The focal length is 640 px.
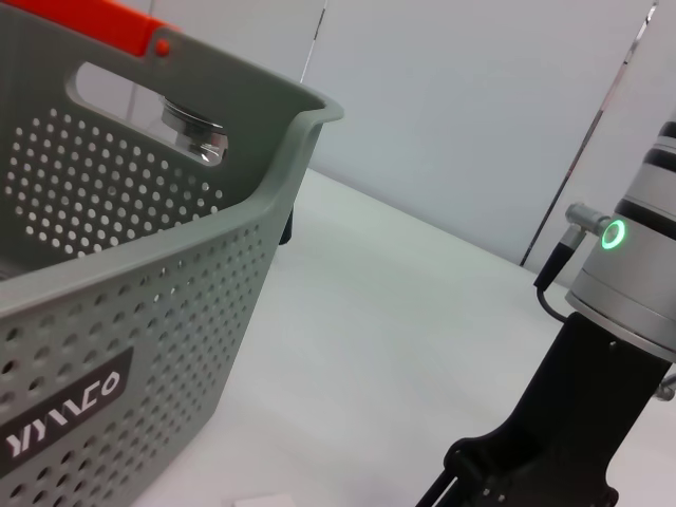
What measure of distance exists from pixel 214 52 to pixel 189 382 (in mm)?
180

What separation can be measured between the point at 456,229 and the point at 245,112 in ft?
1.90

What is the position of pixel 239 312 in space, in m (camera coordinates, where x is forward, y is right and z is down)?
(0.314, -0.045, 0.026)

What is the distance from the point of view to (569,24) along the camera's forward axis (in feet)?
2.55

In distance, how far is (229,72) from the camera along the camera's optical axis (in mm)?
351

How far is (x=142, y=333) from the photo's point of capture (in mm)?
222

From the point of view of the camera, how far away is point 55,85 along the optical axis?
0.39 meters

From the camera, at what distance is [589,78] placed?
784 mm

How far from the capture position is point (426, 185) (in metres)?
0.89

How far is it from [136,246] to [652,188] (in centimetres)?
21.6

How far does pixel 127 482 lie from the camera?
270 millimetres

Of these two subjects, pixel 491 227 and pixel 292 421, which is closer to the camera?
pixel 292 421

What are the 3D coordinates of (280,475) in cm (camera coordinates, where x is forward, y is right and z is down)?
(35.0, -2.7, 11.8)

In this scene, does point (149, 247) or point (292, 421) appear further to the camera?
point (292, 421)

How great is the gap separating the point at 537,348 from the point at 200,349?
0.43m

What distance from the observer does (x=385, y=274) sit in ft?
2.17

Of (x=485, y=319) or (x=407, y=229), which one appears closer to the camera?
(x=485, y=319)

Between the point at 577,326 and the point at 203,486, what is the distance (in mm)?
196

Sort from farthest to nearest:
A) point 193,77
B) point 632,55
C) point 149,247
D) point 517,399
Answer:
point 632,55 → point 517,399 → point 193,77 → point 149,247

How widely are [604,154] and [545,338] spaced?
0.917 ft

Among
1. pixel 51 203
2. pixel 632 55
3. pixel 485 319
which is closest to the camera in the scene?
pixel 51 203

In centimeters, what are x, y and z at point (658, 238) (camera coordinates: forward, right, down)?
(27.2, 13.7, -0.8)

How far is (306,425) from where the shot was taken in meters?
0.40
